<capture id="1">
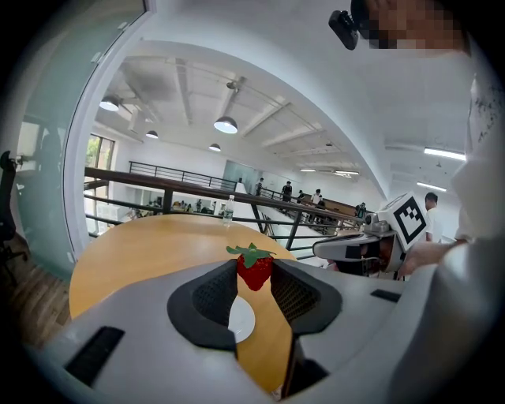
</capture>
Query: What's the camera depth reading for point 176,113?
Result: 12.6 ft.
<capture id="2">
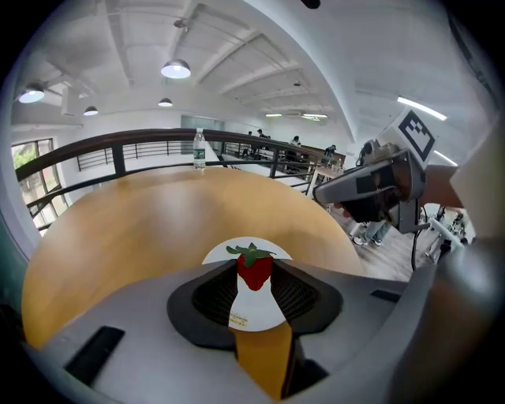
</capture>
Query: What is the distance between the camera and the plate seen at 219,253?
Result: 0.6 ft.
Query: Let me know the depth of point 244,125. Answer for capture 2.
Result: 19.4 ft.
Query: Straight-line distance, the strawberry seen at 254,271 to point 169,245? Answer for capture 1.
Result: 1.8 ft.
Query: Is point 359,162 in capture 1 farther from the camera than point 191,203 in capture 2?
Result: Yes.
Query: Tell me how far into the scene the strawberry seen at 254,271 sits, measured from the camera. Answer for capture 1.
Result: 0.3 ft.
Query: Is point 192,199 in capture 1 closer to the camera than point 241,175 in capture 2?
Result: No.
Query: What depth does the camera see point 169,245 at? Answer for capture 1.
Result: 1.5 ft.
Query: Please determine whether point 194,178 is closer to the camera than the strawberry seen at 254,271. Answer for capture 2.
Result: No.
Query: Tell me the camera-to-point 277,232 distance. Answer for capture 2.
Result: 0.9 ft.
